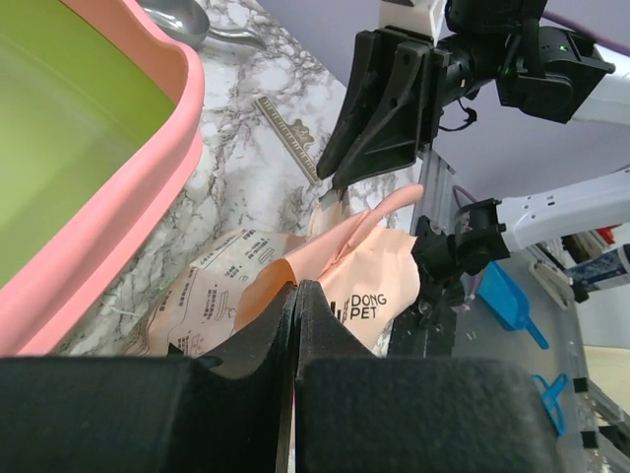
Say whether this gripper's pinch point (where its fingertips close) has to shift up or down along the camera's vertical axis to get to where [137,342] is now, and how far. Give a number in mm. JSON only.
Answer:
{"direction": "down", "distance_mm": 67}

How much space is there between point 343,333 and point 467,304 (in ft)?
2.074

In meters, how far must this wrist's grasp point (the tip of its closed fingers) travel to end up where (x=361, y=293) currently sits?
0.036

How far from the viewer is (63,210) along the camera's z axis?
1.100ft

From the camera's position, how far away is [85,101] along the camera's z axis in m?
0.379

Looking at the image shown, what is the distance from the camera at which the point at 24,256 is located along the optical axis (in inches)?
11.96

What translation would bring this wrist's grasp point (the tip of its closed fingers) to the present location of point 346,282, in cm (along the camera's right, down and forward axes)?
(2.0, 0.0, 2.3)

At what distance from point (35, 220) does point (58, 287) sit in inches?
5.80

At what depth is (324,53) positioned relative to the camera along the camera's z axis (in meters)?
0.723

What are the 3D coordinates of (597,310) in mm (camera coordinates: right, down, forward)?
(1643, 408, 2252)

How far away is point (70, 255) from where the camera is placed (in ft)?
0.694

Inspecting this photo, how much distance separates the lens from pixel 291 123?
1.865ft

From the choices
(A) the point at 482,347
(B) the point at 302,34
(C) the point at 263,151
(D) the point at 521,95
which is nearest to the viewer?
(D) the point at 521,95

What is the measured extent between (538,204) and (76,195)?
0.532 metres

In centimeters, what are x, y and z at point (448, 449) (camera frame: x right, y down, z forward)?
(1.0, 1.6, 2.9)

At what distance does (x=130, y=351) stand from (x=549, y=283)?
0.916 meters

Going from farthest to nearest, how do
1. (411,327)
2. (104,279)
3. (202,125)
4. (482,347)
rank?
(482,347)
(411,327)
(202,125)
(104,279)

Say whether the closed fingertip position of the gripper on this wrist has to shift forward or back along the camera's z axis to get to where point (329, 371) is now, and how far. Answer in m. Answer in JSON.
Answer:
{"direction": "back", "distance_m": 0.116}

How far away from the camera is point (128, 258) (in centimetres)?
27.5

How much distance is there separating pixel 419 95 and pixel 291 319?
0.826 ft

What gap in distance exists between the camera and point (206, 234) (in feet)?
1.371

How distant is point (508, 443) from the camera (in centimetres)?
2.9

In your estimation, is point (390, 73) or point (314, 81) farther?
point (314, 81)

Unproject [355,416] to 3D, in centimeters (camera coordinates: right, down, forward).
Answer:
(0.3, 1.4, 3.0)

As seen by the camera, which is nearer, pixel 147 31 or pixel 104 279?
pixel 104 279

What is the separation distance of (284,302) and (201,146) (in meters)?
0.279

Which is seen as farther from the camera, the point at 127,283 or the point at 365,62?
the point at 127,283
